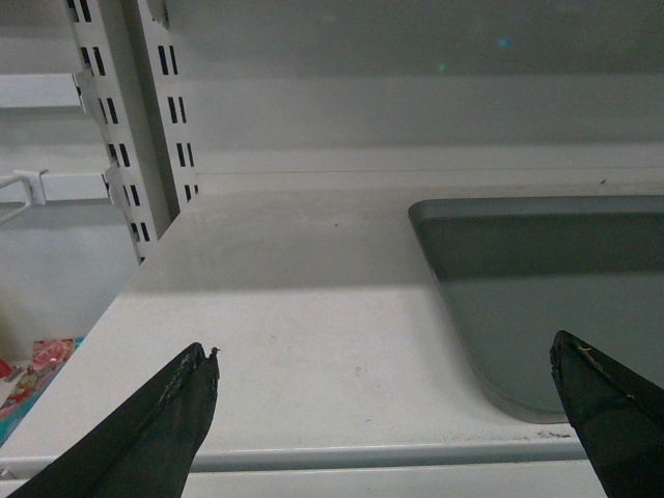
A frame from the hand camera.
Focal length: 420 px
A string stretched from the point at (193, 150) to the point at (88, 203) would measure 0.150 m.
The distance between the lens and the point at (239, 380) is 0.246 m.
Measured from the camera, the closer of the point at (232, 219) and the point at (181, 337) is the point at (181, 337).
